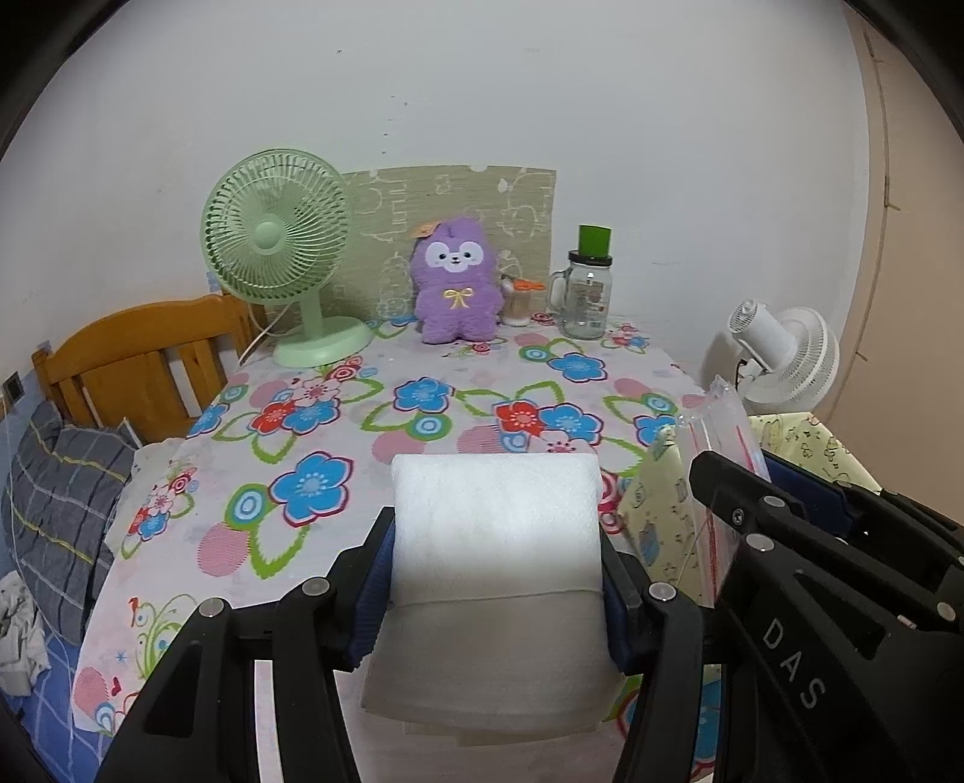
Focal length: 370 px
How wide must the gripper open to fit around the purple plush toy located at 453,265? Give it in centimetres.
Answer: My estimate is 12.7 centimetres.
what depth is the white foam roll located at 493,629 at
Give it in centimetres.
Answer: It's 7.9 centimetres away.
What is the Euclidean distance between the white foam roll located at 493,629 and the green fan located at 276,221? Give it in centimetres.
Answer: Estimated: 46.9 centimetres.
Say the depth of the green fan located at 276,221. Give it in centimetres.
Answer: Looks like 34.6 centimetres.
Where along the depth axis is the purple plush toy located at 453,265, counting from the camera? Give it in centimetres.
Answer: Around 53.8 centimetres.
